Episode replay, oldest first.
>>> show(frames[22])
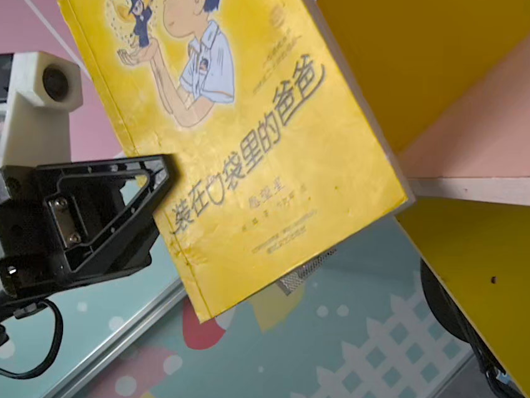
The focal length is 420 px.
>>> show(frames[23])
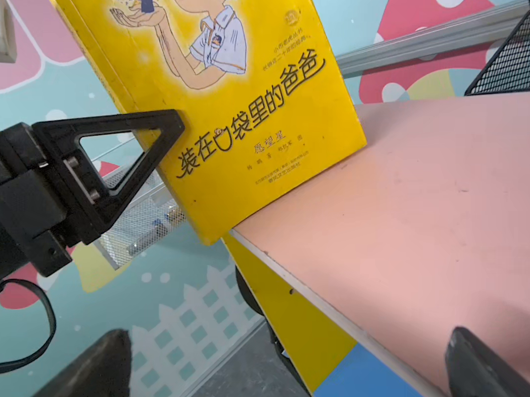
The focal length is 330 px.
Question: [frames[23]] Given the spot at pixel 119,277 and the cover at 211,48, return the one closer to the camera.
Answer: cover at 211,48

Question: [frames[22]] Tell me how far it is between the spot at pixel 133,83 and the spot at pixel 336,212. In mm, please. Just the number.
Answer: 153

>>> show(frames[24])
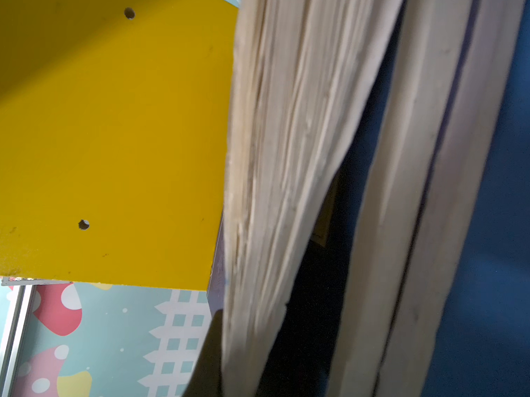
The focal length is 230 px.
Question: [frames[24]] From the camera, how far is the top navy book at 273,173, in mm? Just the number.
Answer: 64

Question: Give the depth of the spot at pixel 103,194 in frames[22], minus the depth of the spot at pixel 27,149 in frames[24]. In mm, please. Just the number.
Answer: 165

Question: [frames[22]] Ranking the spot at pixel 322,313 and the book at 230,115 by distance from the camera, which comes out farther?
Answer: spot at pixel 322,313

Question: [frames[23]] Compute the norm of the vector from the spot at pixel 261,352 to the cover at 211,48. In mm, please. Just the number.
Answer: 631

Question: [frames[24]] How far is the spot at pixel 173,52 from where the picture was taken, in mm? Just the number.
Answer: 153

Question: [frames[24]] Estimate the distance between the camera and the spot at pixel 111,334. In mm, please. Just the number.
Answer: 519

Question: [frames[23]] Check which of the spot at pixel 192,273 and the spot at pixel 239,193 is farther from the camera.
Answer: spot at pixel 192,273

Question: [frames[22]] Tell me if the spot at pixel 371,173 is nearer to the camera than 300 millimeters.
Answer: yes

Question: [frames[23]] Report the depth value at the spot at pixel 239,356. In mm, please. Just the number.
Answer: 734

